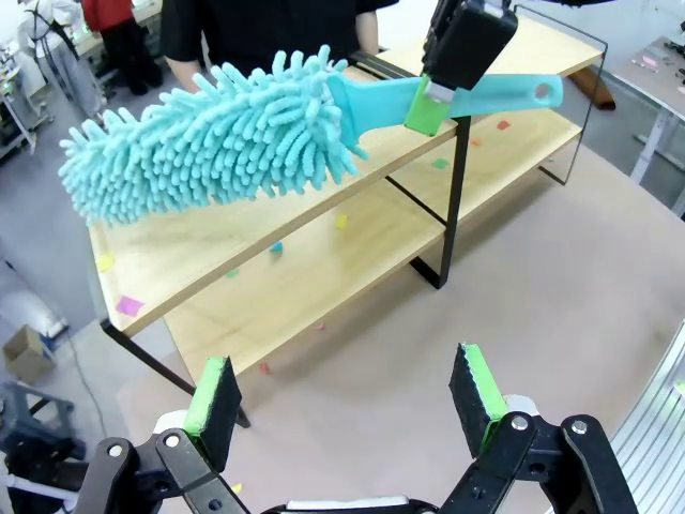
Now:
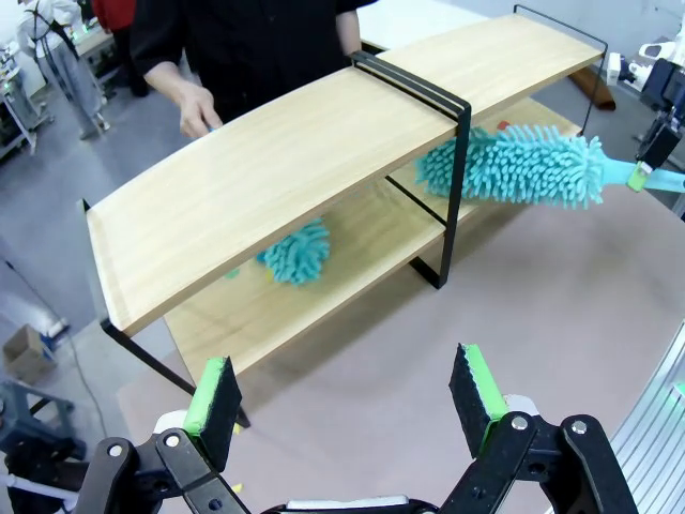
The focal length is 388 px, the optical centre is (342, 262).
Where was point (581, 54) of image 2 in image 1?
[582, 53]
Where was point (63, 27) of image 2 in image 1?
[63, 27]
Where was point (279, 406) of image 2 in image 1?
[280, 406]
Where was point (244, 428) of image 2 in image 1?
[244, 428]
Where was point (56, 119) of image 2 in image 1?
[55, 119]
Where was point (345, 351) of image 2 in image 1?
[345, 351]
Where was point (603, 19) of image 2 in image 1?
[603, 20]
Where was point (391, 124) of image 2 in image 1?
hidden
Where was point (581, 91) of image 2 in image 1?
[581, 91]
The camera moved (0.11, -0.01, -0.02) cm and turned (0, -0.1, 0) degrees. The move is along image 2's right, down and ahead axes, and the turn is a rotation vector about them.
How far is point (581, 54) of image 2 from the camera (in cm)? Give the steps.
In image 1: (582, 53)
Lens distortion: too large to triangulate
Depth by eye ≈ 48.7 cm
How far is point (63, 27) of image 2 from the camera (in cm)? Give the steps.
In image 1: (63, 27)
Lens distortion: too large to triangulate
Depth by eye ≈ 222.7 cm
